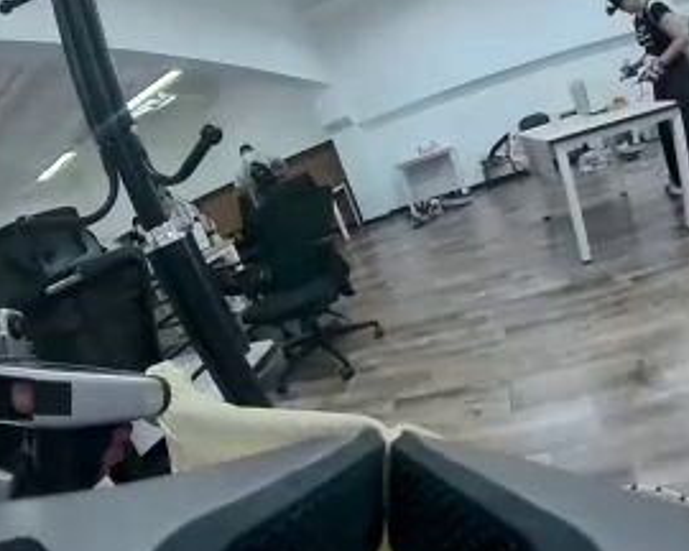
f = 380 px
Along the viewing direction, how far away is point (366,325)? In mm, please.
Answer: 2216 millimetres.
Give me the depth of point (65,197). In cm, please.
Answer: It's 555.3 centimetres away.
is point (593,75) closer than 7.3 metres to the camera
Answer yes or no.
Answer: Yes
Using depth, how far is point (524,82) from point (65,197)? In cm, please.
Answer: About 707.7 centimetres apart.
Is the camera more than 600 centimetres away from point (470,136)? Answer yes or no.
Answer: No
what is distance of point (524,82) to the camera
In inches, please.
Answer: Around 168.0 inches.
